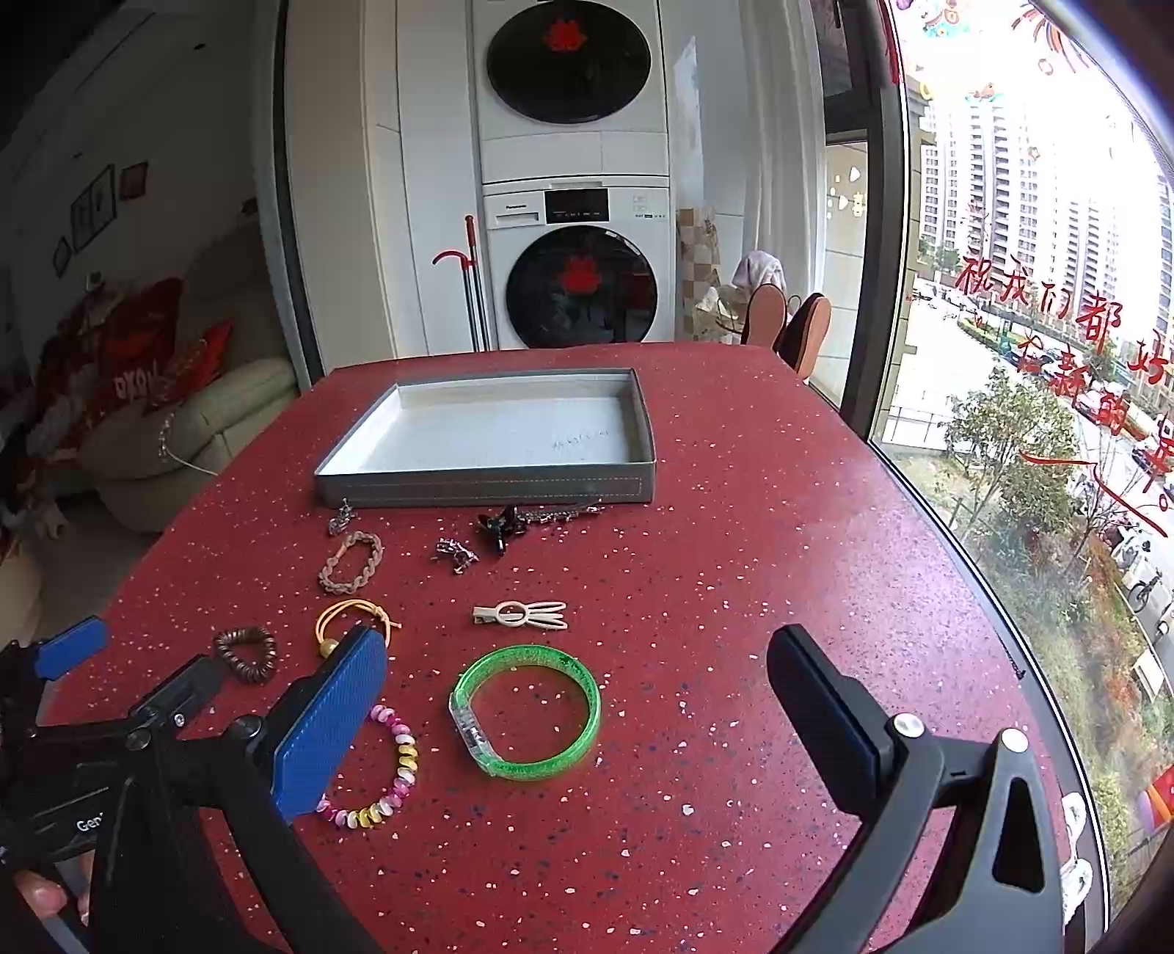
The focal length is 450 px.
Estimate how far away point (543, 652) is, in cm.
23.3
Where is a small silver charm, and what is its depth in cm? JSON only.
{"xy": [462, 558], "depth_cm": 30.2}
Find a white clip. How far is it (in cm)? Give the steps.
Pixel: (515, 614)
Endpoints: (472, 614), (562, 616)
Span in the image = sqrt((562 - 472)^2 + (616 - 614)^2) = 90 px
Physical span: about 5.4 cm
Distance = focal length * physical span / span in the image = 450 * 5.4 / 90 = 27.0 cm
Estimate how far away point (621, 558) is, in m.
0.304
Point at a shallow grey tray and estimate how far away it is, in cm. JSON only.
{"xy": [532, 435], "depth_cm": 44.5}
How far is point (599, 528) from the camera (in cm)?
33.1
